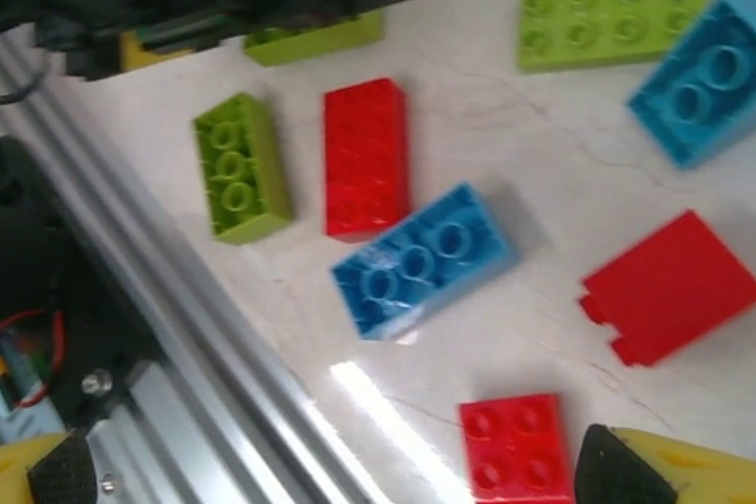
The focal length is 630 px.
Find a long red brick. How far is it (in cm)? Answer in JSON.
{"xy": [364, 156], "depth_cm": 25.4}
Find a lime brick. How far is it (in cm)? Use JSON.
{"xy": [245, 167], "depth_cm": 28.1}
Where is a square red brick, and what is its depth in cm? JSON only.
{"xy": [521, 466], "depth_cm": 20.0}
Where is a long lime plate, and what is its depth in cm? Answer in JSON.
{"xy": [610, 18], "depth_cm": 22.4}
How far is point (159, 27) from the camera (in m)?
0.18
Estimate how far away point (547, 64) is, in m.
0.23
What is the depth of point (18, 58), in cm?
43.0
